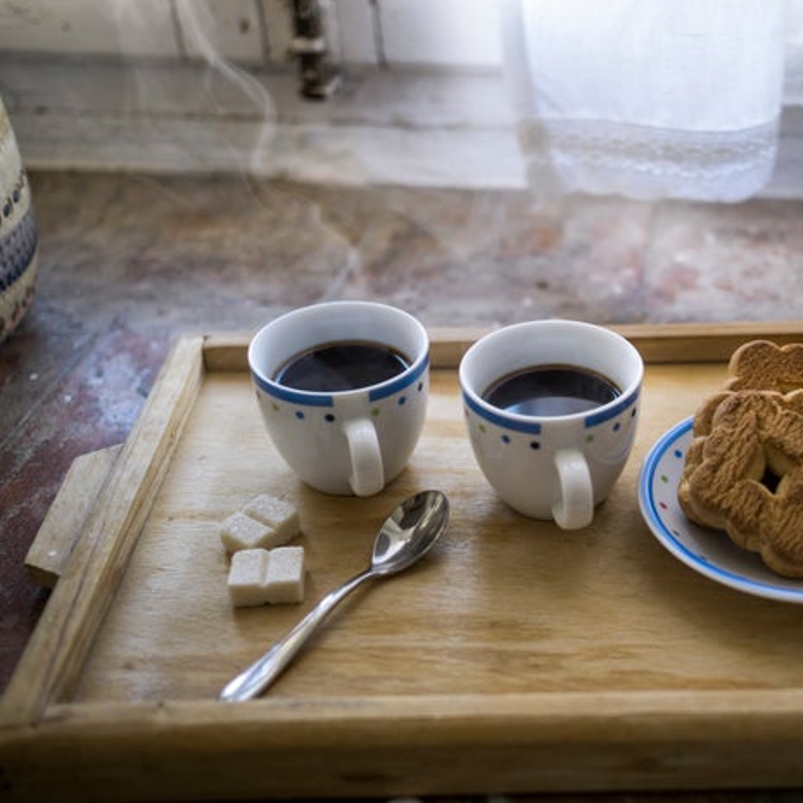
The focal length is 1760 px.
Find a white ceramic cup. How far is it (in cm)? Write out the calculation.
Pixel: (560, 441)
Opposite edges: (546, 320), (558, 525)
Apparent size = √((558 − 546)² + (525 − 320)²) = 205 px
True size ≈ 7.4 cm
Depth = focal length × true size / apparent size = 1760 × 7.4 / 205 = 63.5 cm
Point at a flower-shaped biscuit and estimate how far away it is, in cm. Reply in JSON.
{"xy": [769, 482], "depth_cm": 63.3}
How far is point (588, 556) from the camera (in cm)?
63.6
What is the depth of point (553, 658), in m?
0.594
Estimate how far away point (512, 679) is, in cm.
58.6
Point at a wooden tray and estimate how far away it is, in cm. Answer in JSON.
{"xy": [562, 619], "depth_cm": 61.0}
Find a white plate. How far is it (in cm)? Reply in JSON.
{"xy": [750, 565], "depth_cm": 61.9}
